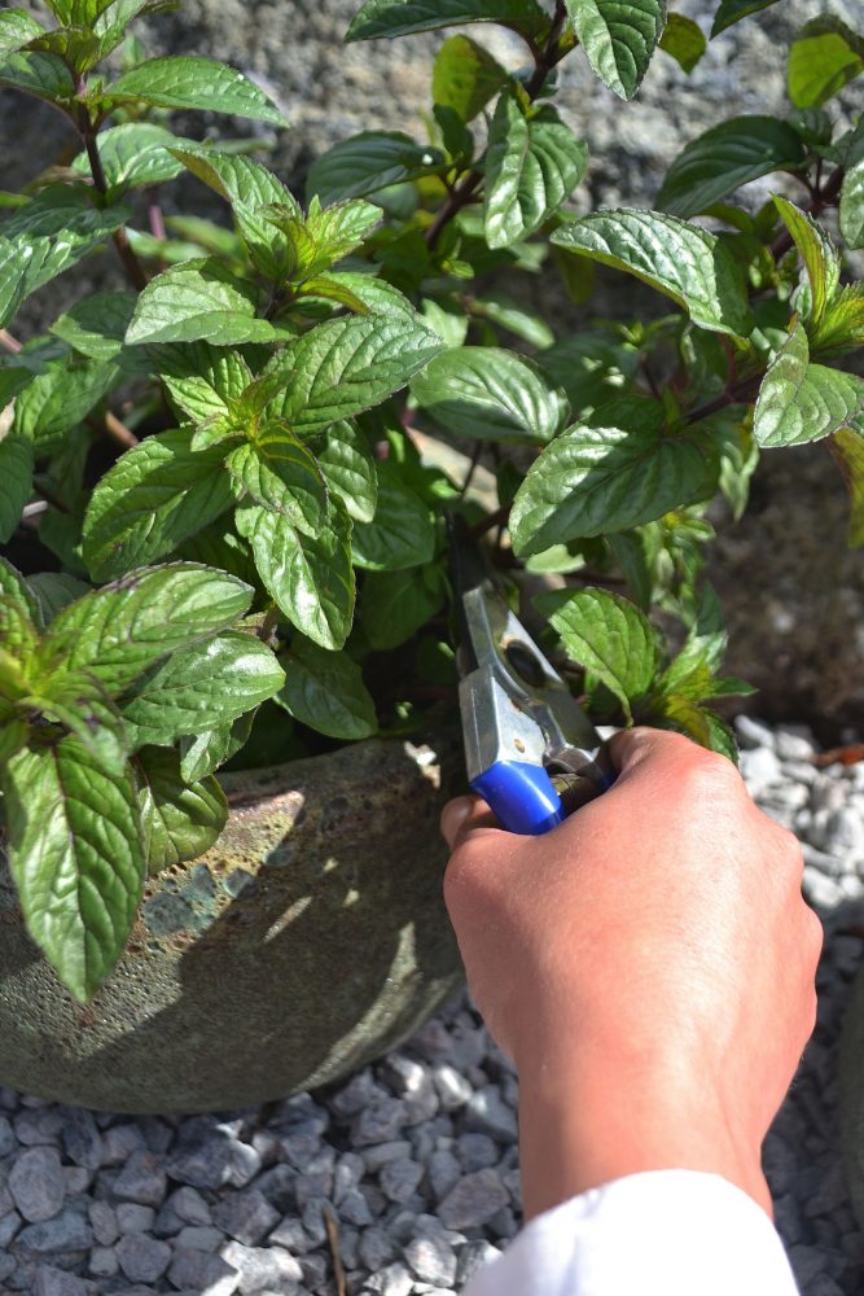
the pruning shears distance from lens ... 55 cm
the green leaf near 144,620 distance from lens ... 48 cm
